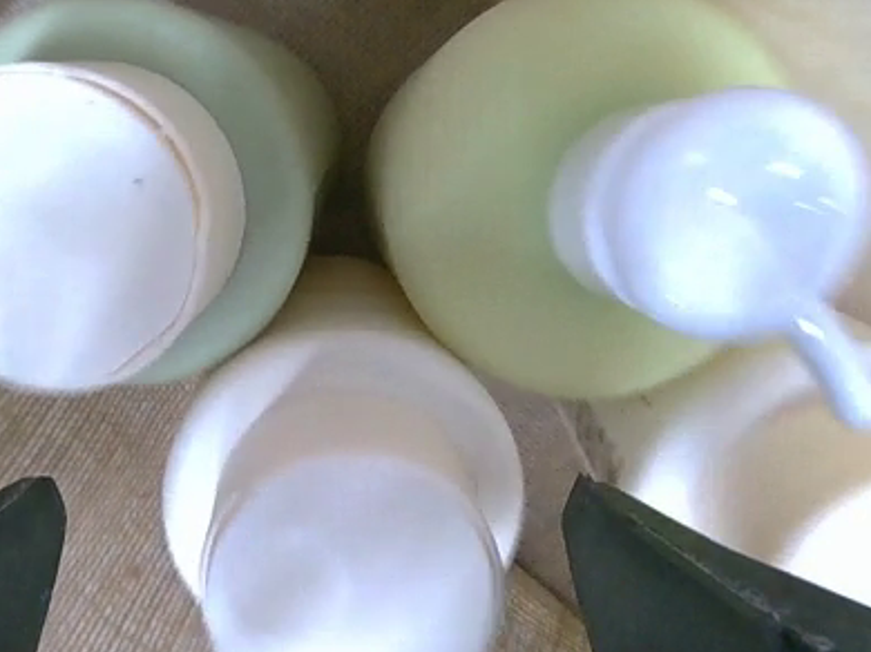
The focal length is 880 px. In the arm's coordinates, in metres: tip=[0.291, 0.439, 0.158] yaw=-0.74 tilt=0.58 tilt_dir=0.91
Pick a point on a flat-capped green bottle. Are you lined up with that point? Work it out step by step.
Flat-capped green bottle: pixel (70, 215)
Going straight down, the gripper lands at: (310, 499)
Gap right in the picture ≈ -0.031 m
Gap up in the picture ≈ 0.050 m
Picture right, in the arm's axes = (cos(yaw), sin(yaw)) = (cos(-0.74), sin(-0.74)) = (0.738, -0.674)
Picture up, in the arm's axes = (-sin(yaw), cos(yaw)) = (0.674, 0.738)
Move = gap right × picture right + gap up × picture up = -0.031 × (0.738, -0.674) + 0.050 × (0.674, 0.738) = (0.011, 0.058) m
Goal = tip + move = (0.291, 0.439) + (0.011, 0.058) = (0.302, 0.497) m
Distance to move = √(0.011² + 0.058²) = 0.059 m
Lined up (within 0.02 m)? 0.059 ≥ 0.02, so no
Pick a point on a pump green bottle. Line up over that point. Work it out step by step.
Pump green bottle: pixel (479, 228)
Going straight down, the gripper lands at: (310, 499)
Gap right in the picture ≈ 0.028 m
Gap up in the picture ≈ 0.045 m
Picture right, in the arm's axes = (cos(yaw), sin(yaw)) = (cos(-0.74), sin(-0.74)) = (0.738, -0.674)
Picture up, in the arm's axes = (-sin(yaw), cos(yaw)) = (0.674, 0.738)
Move = gap right × picture right + gap up × picture up = 0.028 × (0.738, -0.674) + 0.045 × (0.674, 0.738) = (0.051, 0.014) m
Goal = tip + move = (0.291, 0.439) + (0.051, 0.014) = (0.342, 0.453) m
Distance to move = √(0.051² + 0.014²) = 0.053 m
Lined up before moving (within 0.02 m)? 0.053 ≥ 0.02, so no
